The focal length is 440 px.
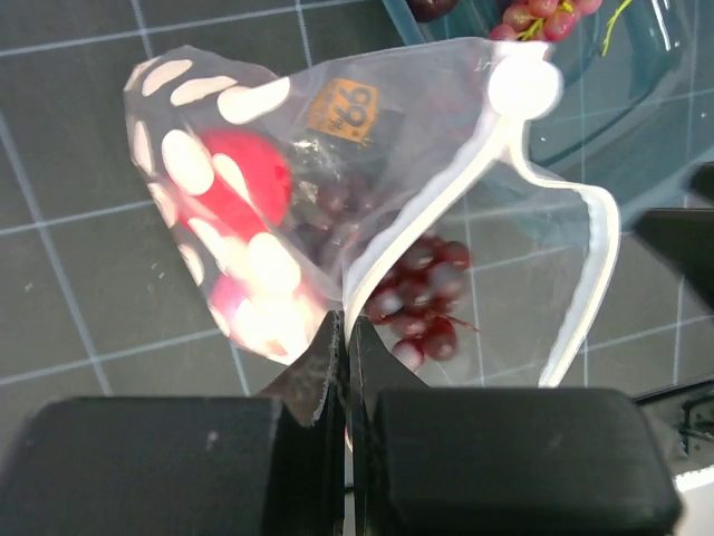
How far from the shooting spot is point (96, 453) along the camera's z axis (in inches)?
1.23

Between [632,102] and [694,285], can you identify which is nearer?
[694,285]

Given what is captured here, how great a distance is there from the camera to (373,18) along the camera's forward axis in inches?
12.07

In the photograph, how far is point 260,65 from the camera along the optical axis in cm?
30.1

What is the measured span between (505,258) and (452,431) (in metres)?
0.366

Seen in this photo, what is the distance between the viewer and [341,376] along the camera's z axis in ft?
0.312

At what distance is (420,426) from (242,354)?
1.128ft

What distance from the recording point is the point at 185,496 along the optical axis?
1.16 inches

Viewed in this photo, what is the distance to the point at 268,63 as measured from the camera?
0.302m

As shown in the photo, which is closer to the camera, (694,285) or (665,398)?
(694,285)

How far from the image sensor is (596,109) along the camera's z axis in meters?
0.356

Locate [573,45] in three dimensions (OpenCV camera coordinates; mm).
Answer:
(168, -175, 337)

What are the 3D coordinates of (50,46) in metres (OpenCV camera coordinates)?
(-0.196, -0.143, 0.276)

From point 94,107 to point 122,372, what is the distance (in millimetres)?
196

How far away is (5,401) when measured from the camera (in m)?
0.331

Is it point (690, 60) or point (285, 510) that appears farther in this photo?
point (690, 60)

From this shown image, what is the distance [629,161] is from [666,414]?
278mm

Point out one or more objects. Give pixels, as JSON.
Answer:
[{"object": "white press-seal zipper strip", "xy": [436, 206]}, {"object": "round red toy tomato", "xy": [240, 184]}]
